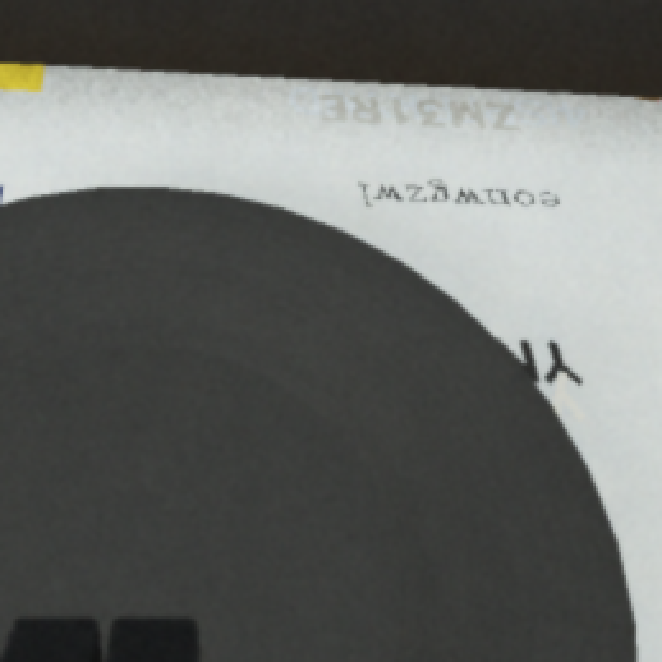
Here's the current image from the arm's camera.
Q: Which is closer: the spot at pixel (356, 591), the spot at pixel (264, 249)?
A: The spot at pixel (356, 591)
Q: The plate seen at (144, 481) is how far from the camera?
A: 6.0 inches
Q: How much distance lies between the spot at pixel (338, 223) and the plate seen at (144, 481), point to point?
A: 3.3 inches
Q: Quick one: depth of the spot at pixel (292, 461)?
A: 6.3 inches
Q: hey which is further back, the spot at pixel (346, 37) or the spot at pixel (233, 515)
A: The spot at pixel (346, 37)
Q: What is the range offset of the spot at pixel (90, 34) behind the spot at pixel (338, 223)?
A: 2.0 inches
